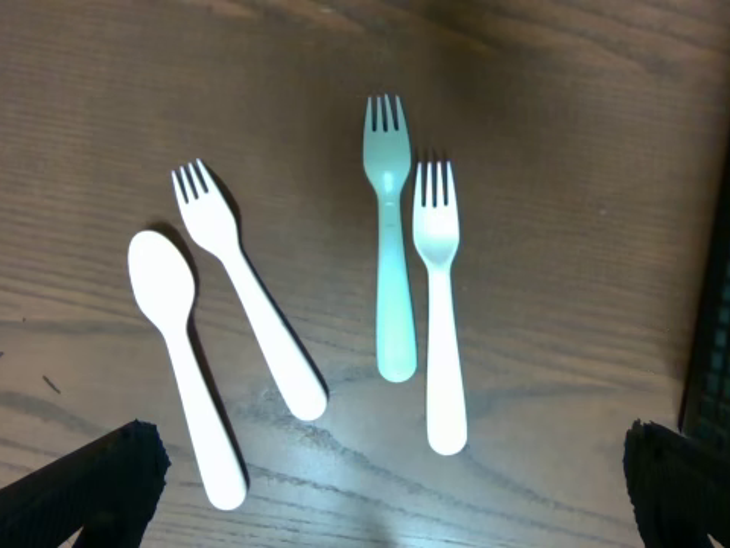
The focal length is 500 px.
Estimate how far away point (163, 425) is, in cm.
27.9
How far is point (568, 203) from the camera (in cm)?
28.1
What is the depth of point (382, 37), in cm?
27.9
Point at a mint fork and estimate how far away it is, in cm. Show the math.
Pixel: (387, 131)
Opposite edges: (385, 96), (393, 381)
Apparent size = √((393 − 385)² + (381 − 96)²) = 285 px
Real size ≈ 16.0 cm
Distance = focal length × real size ÷ apparent size = 500 × 16.0 ÷ 285 = 28.1 cm
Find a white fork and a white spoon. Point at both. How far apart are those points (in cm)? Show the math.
White fork: pixel (437, 215), depth ≈ 27.5 cm
White spoon: pixel (163, 283), depth ≈ 27.3 cm
Difference in the image plane ≈ 15.6 cm
Depth difference = 27.5 − 27.3 = 0.2 cm
Total distance = √(difference in the image plane² + depth difference²) = √(15.6² + 0.2²) = 15.6 cm
